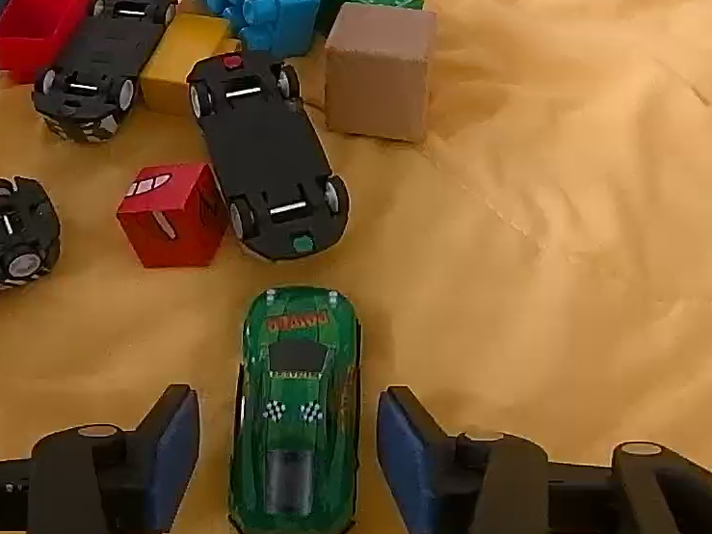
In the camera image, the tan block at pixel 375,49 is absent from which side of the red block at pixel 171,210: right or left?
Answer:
left
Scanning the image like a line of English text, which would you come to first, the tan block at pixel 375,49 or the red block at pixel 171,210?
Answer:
the red block
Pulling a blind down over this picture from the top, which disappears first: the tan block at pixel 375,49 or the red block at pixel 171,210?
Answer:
the tan block
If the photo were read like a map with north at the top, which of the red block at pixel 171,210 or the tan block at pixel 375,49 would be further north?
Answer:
the tan block
